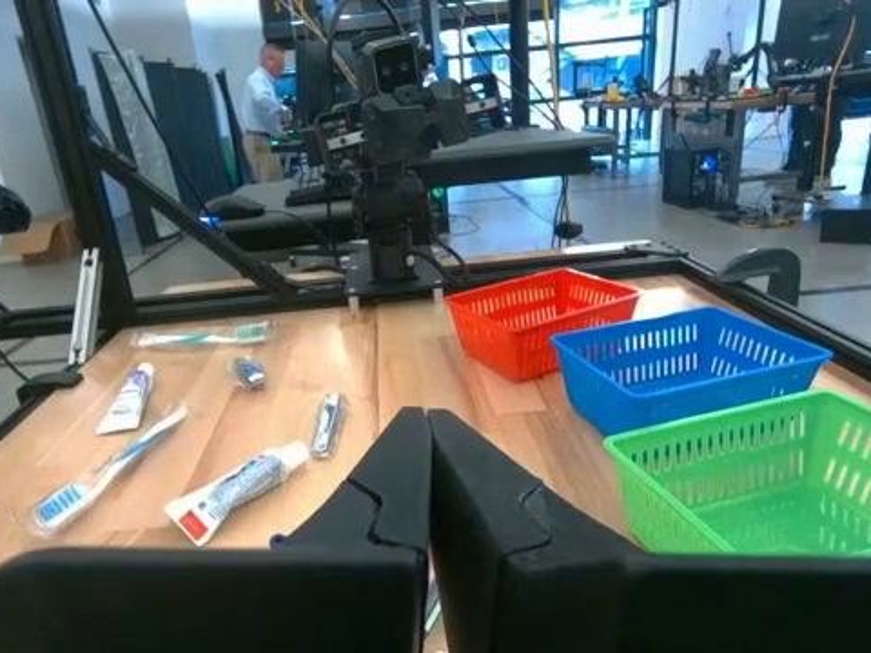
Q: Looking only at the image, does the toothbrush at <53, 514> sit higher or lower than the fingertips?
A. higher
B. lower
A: B. lower
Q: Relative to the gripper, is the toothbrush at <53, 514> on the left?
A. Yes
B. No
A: A. Yes
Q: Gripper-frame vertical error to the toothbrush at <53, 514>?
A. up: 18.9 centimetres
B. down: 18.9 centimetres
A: B. down: 18.9 centimetres
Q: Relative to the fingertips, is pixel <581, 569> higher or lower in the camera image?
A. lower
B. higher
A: A. lower
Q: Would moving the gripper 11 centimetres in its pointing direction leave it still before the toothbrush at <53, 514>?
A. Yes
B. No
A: A. Yes
